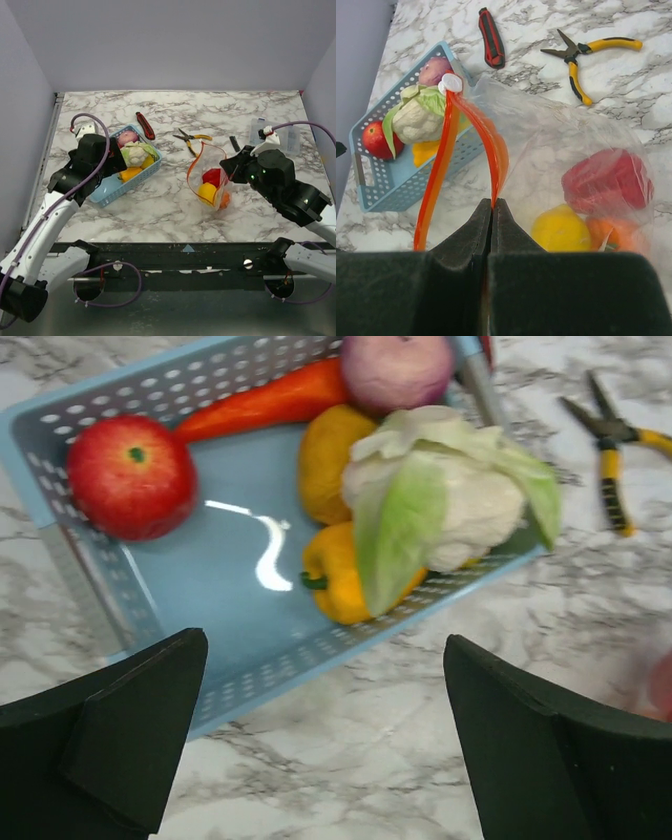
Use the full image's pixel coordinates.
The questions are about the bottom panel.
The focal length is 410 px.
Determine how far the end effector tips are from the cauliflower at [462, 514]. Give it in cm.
11 cm

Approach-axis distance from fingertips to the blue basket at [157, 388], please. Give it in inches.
7 in

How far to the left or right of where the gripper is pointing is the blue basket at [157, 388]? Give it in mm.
Left 107 mm

